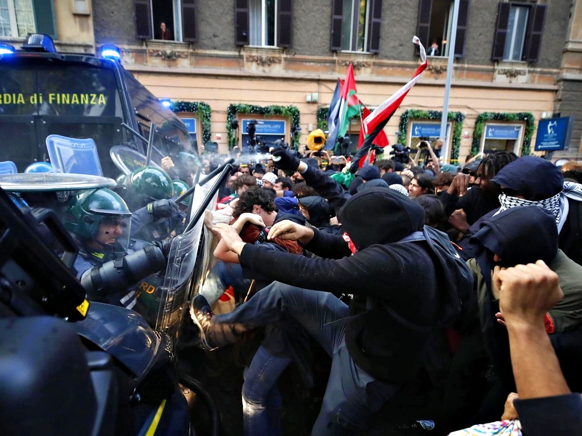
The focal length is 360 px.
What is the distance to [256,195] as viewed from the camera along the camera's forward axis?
2.84 m

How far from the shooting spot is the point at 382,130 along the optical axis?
301 inches

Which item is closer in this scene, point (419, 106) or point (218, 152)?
point (218, 152)

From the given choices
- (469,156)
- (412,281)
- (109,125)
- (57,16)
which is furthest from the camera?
(469,156)

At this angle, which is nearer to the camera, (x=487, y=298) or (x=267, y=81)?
(x=487, y=298)

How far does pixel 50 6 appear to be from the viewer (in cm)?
1114

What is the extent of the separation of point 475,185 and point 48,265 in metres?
3.42

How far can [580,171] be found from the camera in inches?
179

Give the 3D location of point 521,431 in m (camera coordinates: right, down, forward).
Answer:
(0.66, 0.62, 1.11)

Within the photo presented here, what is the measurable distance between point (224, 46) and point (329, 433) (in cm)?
1406

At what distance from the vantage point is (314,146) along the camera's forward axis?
7.90 m

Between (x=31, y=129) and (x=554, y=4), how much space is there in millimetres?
19765

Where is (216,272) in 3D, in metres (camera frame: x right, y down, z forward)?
(-0.50, 0.36, 2.41)

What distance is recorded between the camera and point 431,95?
15213 millimetres

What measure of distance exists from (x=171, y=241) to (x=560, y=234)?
226cm

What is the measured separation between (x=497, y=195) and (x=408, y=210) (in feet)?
6.18

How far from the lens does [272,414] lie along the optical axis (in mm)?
2108

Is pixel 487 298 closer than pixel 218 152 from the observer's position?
Yes

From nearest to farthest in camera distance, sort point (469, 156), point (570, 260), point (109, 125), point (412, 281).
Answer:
point (412, 281) < point (570, 260) < point (109, 125) < point (469, 156)

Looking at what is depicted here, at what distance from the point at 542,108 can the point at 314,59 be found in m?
10.2

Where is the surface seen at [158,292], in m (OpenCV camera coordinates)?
(-0.70, 0.39, 1.87)

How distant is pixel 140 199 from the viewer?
278 centimetres

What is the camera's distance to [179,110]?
13218 millimetres
